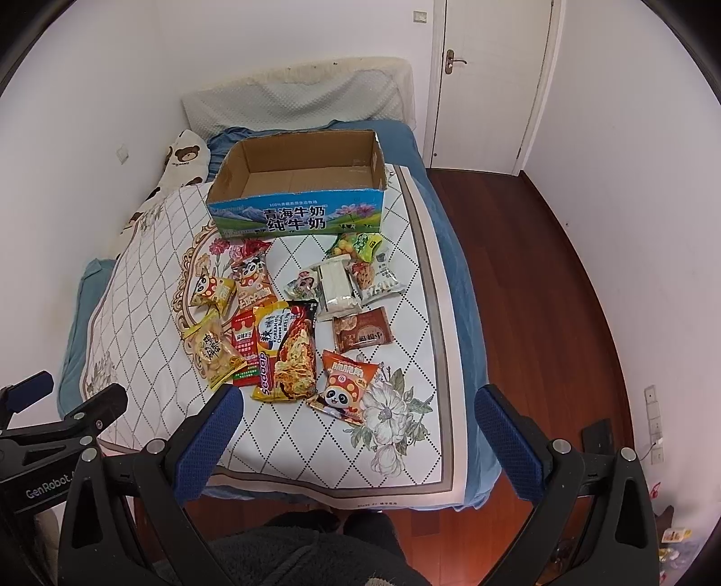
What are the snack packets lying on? A patterned cover on the bed
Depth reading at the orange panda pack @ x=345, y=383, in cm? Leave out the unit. 39.7
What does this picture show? A bedroom seen from above a bed, with an open cardboard box and assorted packaged snacks on a patterned cover, and dark gripper arms at the edges of the view.
